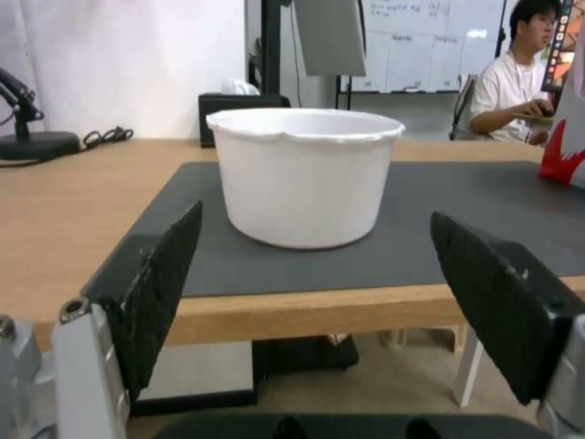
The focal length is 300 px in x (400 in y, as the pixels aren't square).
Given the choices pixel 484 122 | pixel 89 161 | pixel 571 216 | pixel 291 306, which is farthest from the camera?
pixel 484 122

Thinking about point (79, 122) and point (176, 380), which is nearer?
point (79, 122)

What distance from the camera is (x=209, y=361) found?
1055mm

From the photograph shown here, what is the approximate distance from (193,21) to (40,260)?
2.117 ft

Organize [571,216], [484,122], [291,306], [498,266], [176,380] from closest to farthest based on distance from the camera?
1. [498,266]
2. [291,306]
3. [571,216]
4. [176,380]
5. [484,122]

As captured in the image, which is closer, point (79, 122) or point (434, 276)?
point (434, 276)

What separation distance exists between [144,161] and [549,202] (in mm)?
758

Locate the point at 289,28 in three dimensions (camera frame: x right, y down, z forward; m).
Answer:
(-0.024, -1.388, 2.832)

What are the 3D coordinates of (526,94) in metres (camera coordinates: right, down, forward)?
(1.565, -0.635, 1.945)

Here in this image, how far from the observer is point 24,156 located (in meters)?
0.59

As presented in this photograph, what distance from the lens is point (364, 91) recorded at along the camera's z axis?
291.3 cm

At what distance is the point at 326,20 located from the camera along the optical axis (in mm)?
1813

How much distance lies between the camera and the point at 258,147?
0.28 m

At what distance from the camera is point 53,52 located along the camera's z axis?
29.95 inches

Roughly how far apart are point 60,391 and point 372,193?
0.994 ft

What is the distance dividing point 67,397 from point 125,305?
0.02m

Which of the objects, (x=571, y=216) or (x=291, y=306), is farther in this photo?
(x=571, y=216)

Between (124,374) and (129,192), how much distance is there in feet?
1.46

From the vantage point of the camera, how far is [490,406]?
1134 millimetres

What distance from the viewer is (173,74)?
810mm

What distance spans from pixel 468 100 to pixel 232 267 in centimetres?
232.3

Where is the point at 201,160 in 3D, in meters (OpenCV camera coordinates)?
(-0.197, -0.101, 0.647)

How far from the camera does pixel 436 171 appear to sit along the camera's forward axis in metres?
0.62
